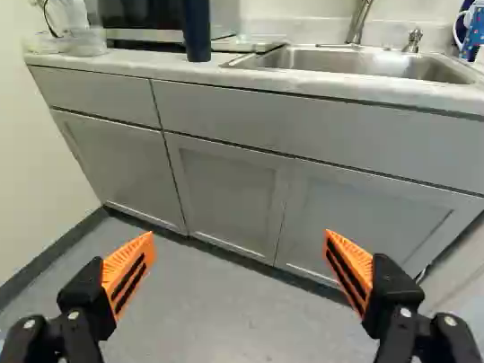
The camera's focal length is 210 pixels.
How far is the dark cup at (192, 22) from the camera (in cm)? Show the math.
True size: about 7.3 cm
Endpoints: (182, 23), (209, 22)
Apparent size = sqrt((209 - 182)^2 + (23 - 22)^2) = 27 px
Distance from the camera = focal length * true size / apparent size = 210 * 7.3 / 27 = 56.8 cm
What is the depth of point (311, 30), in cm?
88.6
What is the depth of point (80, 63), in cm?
69.3
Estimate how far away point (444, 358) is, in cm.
9.2
